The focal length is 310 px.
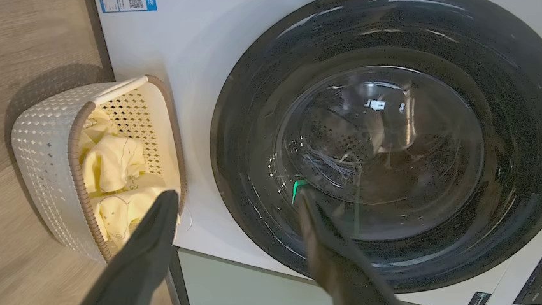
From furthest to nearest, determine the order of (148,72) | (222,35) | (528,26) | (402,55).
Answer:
(148,72) > (222,35) > (402,55) > (528,26)

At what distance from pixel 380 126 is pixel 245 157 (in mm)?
215

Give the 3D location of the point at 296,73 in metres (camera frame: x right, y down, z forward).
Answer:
(0.035, -0.110, 0.446)

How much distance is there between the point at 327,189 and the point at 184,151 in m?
0.277

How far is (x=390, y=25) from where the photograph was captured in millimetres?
382

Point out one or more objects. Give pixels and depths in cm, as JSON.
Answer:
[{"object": "door", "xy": [406, 141], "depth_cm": 49.2}, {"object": "basket", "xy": [43, 167], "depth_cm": 37.4}]

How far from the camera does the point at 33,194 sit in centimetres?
41.8

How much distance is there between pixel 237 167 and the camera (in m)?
0.529

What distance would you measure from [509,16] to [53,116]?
534 millimetres

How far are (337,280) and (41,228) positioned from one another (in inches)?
21.78

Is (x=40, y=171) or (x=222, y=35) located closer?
(x=40, y=171)

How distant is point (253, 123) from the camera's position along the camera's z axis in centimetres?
48.9

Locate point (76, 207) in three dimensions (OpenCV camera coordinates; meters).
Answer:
(-0.252, 0.073, 0.380)

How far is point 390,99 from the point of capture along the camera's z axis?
46.4cm

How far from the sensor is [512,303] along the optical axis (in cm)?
55.5

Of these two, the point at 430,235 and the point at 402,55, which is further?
the point at 430,235

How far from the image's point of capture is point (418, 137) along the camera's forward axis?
0.483m

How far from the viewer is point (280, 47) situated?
1.379ft
